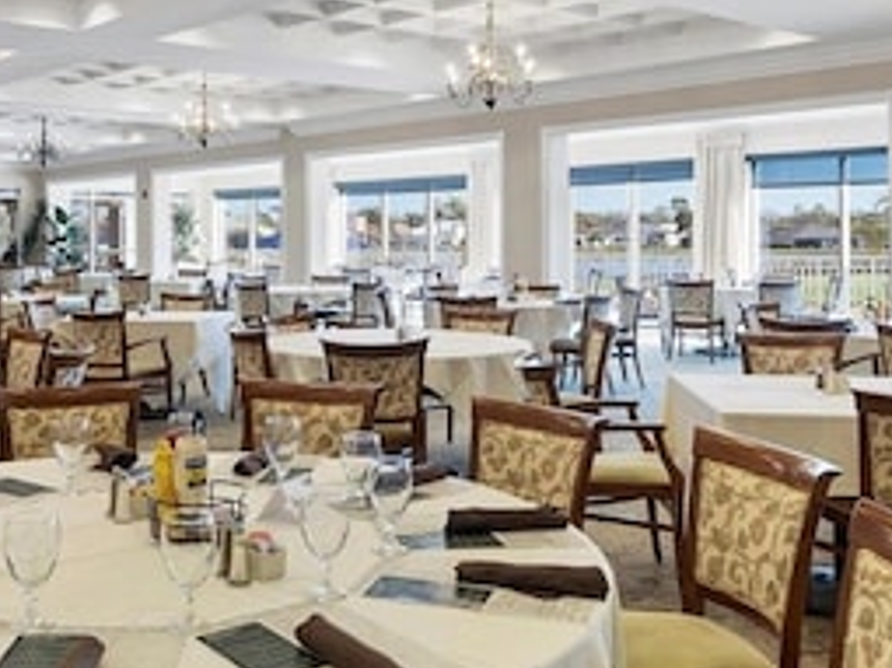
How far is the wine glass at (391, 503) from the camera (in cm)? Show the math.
Opposite edges: (395, 454), (384, 551)
Real span ≈ 19.5 cm
Apparent span = √((395 - 384)² + (551 - 454)²) = 98 px
Focal length ≈ 1090 px
Depth = focal length · real span / apparent span = 1090 · 19.5 / 98 = 216.9 cm
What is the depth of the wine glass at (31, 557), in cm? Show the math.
Opposite edges: (31, 502), (31, 629)
Real span ≈ 20.3 cm
Apparent span = 629 - 502 = 127 px
Depth = focal length · real span / apparent span = 1090 · 20.3 / 127 = 174.2 cm
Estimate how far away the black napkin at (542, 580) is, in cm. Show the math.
Opposite edges: (455, 576), (610, 584)
Real span ≈ 28.0 cm
Apparent span = √((610 - 455)² + (584 - 576)²) = 155 px
Depth = focal length · real span / apparent span = 1090 · 28.0 / 155 = 196.9 cm
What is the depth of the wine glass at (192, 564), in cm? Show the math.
Opposite edges: (183, 505), (189, 626)
Real span ≈ 21.2 cm
Apparent span = √((189 - 183)² + (626 - 505)²) = 121 px
Depth = focal length · real span / apparent span = 1090 · 21.2 / 121 = 191.0 cm
